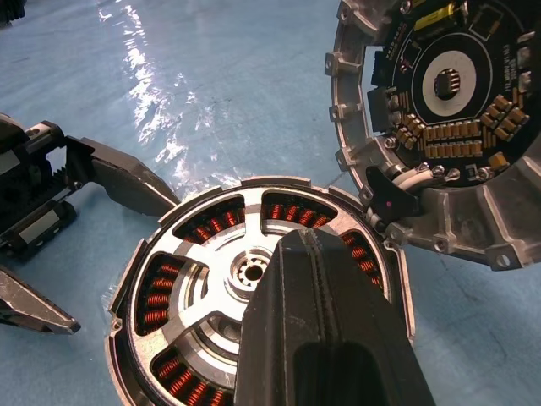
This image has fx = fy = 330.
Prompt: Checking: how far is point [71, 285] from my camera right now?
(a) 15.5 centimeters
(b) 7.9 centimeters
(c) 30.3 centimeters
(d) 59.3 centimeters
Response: a

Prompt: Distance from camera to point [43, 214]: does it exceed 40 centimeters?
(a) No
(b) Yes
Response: a

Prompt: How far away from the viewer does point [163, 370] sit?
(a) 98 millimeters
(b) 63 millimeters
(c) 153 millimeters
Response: a

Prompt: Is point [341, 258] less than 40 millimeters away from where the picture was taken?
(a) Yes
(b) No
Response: b

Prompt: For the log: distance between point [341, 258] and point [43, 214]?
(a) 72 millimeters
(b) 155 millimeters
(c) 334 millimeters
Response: b

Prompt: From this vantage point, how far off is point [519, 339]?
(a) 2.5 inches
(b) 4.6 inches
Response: b

